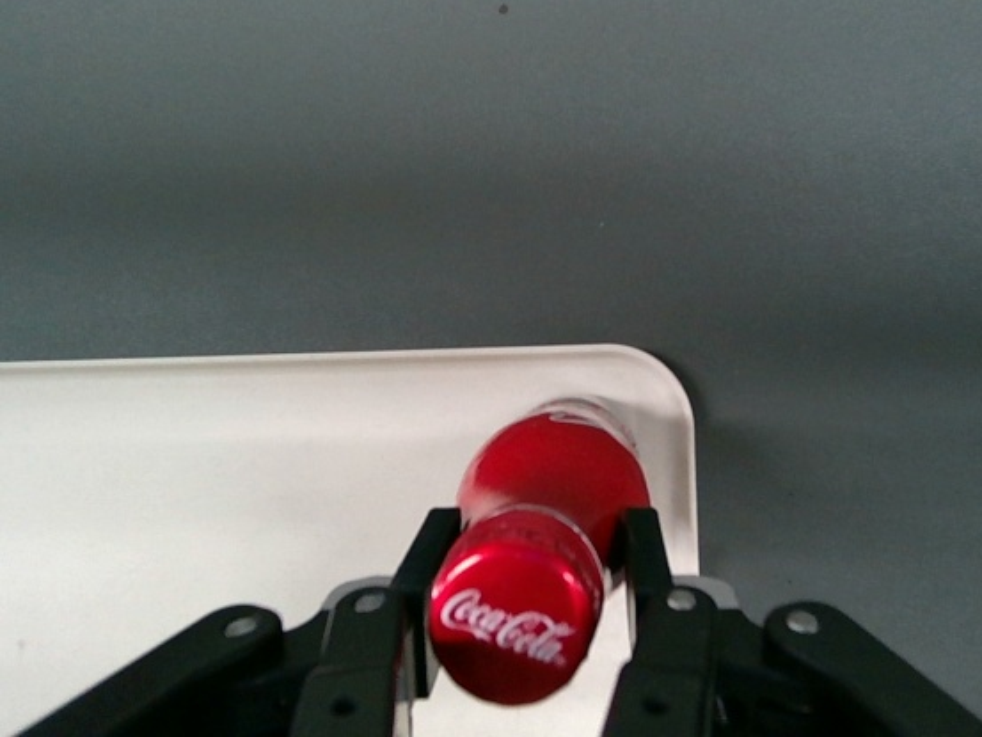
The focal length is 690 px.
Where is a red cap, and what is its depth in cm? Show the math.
Position in the image: (519, 585)
Endpoints: (438, 578), (593, 630)
Span in the image = sqrt((593 - 438)**2 + (630 - 578)**2) = 163 px
True span ~ 2.6 cm
Distance = focal length * true span / span in the image = 690 * 2.6 / 163 = 11.0 cm
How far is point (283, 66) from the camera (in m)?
0.324
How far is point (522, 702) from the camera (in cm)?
10.8
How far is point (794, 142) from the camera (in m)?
0.296
